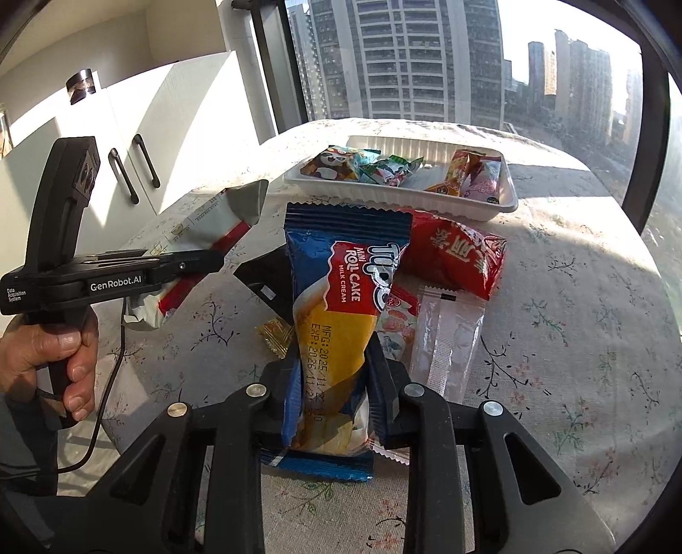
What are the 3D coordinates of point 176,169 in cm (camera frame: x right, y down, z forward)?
(-35.5, -23.6, 48.7)

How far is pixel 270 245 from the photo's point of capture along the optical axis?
26.0cm

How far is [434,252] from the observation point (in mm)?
172

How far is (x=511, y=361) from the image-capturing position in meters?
0.135

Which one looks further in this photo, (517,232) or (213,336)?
(517,232)

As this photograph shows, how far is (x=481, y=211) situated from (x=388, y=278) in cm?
18.2

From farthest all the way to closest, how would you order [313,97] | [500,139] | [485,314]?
[313,97] → [500,139] → [485,314]

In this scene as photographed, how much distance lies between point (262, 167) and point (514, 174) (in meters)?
0.430

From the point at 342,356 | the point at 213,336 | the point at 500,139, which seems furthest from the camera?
the point at 500,139

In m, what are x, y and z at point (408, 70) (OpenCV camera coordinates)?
(0.201, -0.542, 0.525)

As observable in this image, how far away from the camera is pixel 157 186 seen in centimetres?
45.1

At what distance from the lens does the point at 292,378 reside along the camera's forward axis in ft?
0.277

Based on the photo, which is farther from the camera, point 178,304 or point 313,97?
point 313,97

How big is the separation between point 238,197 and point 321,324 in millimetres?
149

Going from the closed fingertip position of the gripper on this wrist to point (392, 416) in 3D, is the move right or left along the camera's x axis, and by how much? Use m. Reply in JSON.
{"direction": "right", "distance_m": 0.017}

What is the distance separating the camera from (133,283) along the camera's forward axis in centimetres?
12.1

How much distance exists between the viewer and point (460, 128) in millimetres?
509

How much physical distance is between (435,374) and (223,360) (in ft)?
0.458

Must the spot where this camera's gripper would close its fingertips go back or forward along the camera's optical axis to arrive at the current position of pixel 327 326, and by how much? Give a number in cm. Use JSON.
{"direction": "back", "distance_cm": 2.9}

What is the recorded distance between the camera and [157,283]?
138mm

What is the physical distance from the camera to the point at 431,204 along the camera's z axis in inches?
9.85

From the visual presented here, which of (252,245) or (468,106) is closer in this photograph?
(252,245)

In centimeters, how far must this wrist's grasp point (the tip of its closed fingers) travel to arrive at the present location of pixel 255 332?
8.1

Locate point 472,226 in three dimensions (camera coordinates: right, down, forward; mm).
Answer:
(142, -48, 238)

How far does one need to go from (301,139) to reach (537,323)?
580 millimetres

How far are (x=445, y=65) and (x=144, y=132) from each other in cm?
72.5

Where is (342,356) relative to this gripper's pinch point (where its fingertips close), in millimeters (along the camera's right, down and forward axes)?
(2, -5, -31)
